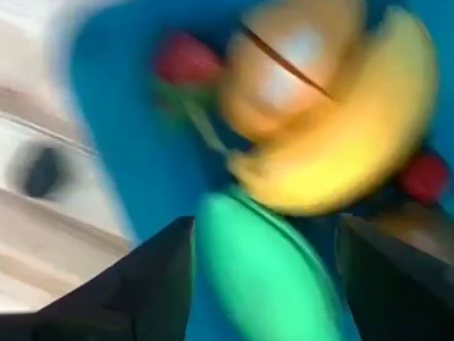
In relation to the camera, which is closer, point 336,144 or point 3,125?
point 336,144

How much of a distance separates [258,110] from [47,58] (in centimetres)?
10.6

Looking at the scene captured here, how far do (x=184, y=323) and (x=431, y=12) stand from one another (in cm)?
14.4

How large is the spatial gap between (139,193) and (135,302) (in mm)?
82

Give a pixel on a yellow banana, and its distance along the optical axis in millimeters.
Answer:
(360, 137), 143 millimeters

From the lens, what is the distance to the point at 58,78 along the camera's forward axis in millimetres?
187

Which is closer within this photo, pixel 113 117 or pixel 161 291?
pixel 161 291

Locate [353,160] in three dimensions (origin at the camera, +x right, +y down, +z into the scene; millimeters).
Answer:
(47, -4, 146)

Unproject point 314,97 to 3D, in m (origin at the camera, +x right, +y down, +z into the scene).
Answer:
(0.032, -0.027, 0.144)

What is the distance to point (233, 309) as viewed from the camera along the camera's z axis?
0.174m

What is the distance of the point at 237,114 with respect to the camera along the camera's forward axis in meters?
0.157

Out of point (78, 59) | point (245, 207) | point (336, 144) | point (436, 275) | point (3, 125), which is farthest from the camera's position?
point (3, 125)

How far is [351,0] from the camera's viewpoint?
14.2 cm

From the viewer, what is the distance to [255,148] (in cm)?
16.7

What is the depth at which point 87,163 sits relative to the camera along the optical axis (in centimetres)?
20.2

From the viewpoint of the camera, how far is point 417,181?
6.31 inches

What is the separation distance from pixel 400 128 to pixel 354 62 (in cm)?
2.9

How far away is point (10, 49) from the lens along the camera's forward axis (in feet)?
0.608
